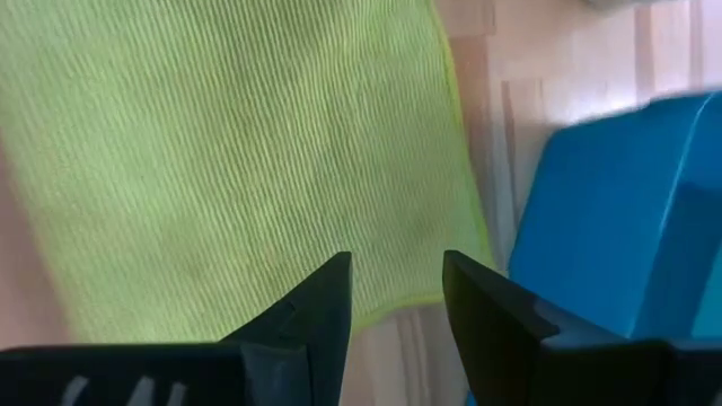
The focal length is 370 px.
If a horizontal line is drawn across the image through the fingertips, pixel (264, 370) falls below it.
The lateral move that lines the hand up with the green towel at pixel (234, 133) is 59 mm left.
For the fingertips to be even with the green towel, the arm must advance 38 mm.
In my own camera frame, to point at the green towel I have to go up.
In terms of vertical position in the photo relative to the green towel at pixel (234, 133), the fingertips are further down.
